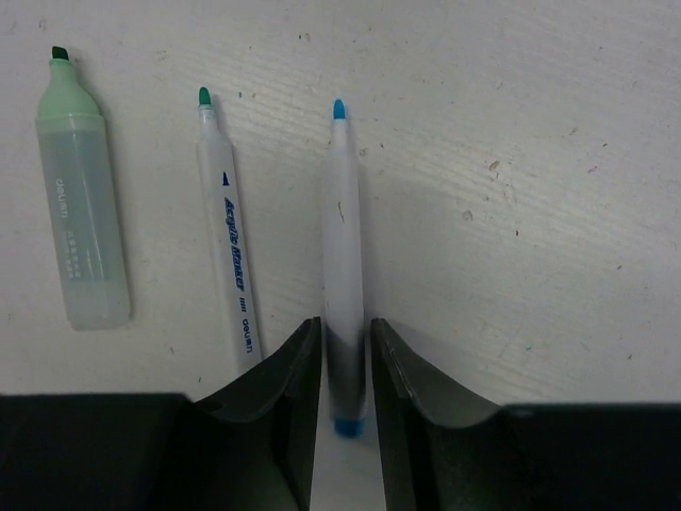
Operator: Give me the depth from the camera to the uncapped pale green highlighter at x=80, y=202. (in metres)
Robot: Estimated at 0.150 m.
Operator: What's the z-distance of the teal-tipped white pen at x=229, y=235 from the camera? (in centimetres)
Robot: 14.8 cm.
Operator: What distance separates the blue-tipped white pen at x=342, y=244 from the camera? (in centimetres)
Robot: Looks like 14.1 cm.
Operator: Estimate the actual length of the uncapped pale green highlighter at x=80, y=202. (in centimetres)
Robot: Roughly 10.3 cm.
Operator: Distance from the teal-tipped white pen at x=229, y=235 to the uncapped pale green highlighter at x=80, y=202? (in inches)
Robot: My estimate is 2.2 in.
